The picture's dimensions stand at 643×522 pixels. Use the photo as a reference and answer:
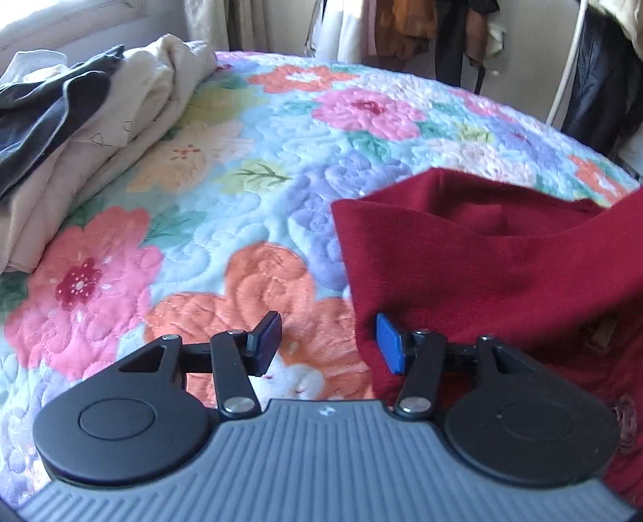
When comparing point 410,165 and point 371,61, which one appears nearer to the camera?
point 410,165

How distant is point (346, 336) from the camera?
6.43 inches

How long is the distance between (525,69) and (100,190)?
50.82 inches

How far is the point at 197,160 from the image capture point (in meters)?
0.273

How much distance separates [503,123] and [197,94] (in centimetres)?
50.8

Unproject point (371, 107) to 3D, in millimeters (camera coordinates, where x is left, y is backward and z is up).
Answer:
(-61, -364, 188)

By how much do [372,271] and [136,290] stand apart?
6.00 inches

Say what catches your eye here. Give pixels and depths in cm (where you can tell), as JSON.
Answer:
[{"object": "floral quilt", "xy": [241, 192], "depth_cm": 23.5}, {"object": "dark red garment", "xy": [482, 257], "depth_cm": 16.7}, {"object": "white pole", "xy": [566, 68]}]

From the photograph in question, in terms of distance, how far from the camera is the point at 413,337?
4.07 inches

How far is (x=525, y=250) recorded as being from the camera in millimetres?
176

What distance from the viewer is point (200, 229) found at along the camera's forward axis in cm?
20.8

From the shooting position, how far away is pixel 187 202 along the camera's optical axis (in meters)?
0.230

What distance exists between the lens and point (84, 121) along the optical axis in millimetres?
190

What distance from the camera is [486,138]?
0.352 meters

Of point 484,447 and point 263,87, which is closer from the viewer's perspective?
point 484,447

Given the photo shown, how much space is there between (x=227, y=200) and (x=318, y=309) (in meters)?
0.120

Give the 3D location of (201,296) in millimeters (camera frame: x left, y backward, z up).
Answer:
(76, -172, -29)

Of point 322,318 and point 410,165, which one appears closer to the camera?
point 322,318
